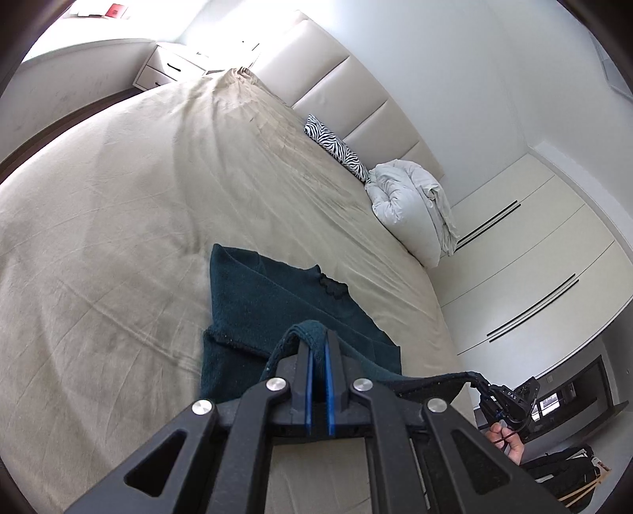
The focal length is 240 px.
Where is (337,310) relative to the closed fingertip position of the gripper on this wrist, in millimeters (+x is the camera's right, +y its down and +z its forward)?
(46, 44, 375)

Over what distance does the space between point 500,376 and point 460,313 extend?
2.242ft

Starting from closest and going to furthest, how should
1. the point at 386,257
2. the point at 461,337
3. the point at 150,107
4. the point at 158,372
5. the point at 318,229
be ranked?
the point at 158,372
the point at 150,107
the point at 318,229
the point at 386,257
the point at 461,337

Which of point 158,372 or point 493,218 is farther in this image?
point 493,218

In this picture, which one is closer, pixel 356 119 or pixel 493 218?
pixel 356 119

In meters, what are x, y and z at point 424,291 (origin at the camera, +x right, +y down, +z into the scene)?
(0.589, 0.103, 1.220)

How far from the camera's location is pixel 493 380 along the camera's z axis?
4.461ft

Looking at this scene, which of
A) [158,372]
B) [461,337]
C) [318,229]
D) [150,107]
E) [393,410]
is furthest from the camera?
[461,337]

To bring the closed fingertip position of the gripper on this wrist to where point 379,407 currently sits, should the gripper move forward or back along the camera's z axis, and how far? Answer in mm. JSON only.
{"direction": "back", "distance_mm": 65}

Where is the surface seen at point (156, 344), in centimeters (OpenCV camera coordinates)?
(-16.5, 7.5, 20.4)

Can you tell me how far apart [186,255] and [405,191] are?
123.5 centimetres

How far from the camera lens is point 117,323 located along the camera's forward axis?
0.586ft

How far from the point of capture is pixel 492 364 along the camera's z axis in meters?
1.43

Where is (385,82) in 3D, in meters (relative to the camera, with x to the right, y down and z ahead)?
(0.528, -1.433, 1.358)

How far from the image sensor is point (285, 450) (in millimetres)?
240

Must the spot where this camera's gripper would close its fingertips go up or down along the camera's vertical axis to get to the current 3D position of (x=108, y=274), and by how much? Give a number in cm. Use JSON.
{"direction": "up", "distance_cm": 3.3}

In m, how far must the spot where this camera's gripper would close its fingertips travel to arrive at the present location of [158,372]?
0.18

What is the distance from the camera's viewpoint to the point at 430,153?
5.699 feet

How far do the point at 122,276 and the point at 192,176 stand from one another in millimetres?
245

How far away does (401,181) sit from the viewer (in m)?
1.30

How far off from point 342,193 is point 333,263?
58.4 cm

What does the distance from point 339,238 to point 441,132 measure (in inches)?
69.91

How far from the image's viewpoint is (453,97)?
139.8 cm

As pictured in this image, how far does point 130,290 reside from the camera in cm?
20.6

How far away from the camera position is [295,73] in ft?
3.99

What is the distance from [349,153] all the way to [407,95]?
78.1 cm

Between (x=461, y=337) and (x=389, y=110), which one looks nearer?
(x=389, y=110)
